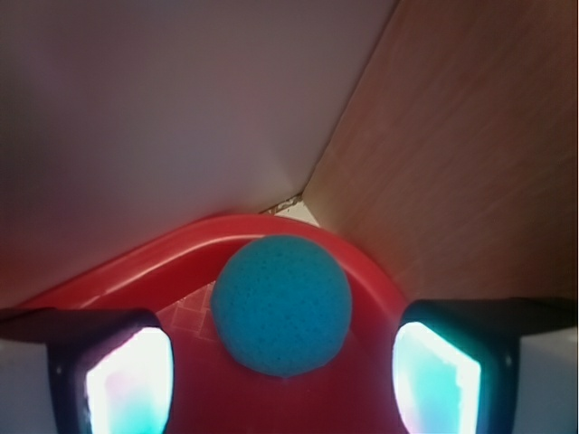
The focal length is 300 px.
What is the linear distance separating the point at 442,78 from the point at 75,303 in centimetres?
12.0

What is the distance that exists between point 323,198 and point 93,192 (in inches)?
3.54

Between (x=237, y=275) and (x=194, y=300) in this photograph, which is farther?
(x=194, y=300)

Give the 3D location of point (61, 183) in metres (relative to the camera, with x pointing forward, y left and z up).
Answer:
(0.063, 0.047, 0.008)

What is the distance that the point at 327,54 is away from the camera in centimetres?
7.4

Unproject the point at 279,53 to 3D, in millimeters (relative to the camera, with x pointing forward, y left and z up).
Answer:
(66, -1, 38)

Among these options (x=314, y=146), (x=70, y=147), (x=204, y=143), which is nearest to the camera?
(x=70, y=147)

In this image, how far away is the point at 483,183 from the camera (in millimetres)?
66

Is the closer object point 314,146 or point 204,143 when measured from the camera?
point 204,143

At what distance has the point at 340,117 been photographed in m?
0.10

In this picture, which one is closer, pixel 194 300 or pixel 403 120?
pixel 403 120

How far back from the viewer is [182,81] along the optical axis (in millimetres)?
59

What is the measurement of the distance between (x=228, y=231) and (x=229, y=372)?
50 mm

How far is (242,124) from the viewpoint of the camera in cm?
8.0

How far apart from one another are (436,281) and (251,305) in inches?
2.25

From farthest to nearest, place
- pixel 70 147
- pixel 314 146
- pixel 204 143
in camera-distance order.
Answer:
pixel 314 146
pixel 204 143
pixel 70 147

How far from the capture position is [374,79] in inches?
3.20

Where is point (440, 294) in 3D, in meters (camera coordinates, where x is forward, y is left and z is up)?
(0.091, -0.051, -0.023)

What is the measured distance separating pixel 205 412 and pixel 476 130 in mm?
110

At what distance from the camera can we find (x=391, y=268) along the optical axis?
0.356ft

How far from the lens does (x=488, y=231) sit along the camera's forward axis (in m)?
0.07

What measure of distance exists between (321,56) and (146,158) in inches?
1.98

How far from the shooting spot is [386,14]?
72 millimetres
